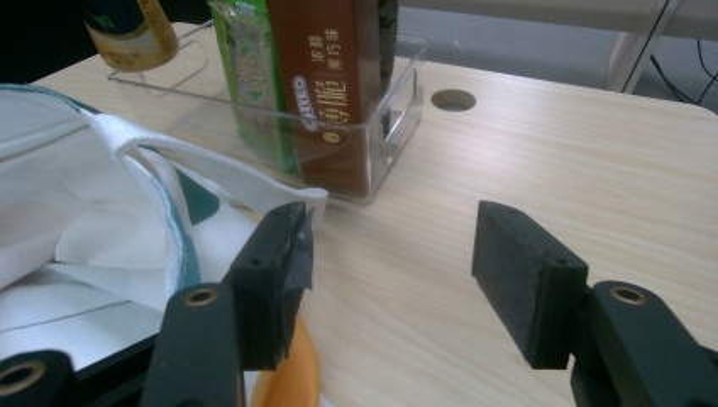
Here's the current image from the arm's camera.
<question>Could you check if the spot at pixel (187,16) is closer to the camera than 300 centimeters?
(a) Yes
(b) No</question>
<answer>a</answer>
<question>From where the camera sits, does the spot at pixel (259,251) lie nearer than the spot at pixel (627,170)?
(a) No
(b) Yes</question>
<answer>b</answer>
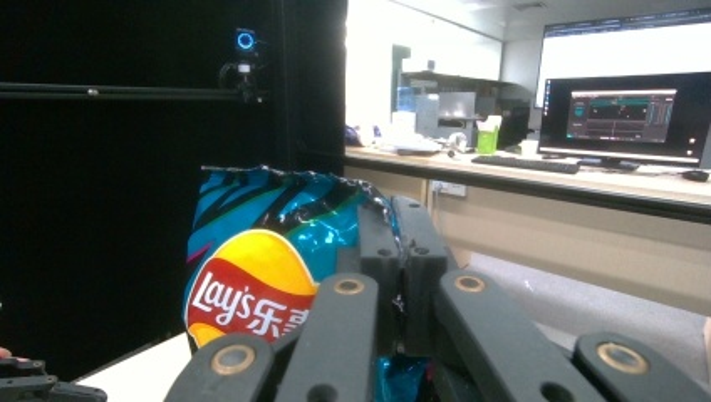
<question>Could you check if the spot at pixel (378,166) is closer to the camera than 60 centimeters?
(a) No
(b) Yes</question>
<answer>a</answer>
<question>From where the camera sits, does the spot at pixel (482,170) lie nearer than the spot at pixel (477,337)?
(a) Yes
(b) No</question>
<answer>b</answer>
